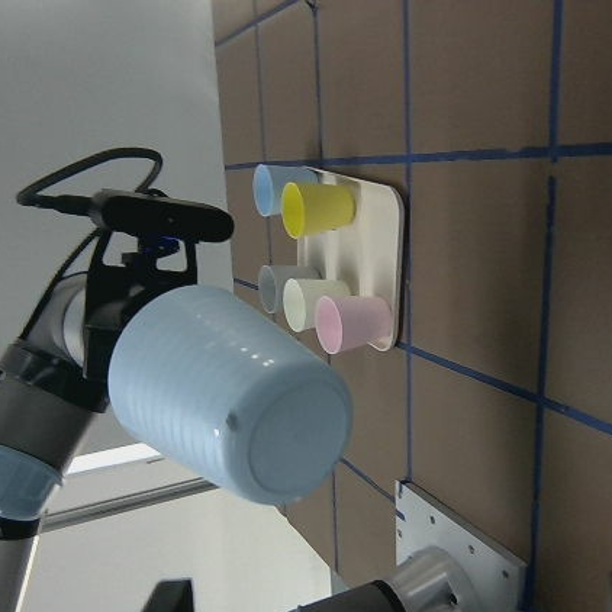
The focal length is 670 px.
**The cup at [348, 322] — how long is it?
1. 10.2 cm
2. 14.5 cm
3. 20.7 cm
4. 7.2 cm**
1

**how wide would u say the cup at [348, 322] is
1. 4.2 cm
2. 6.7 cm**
2

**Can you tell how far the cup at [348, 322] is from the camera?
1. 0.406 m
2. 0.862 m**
2

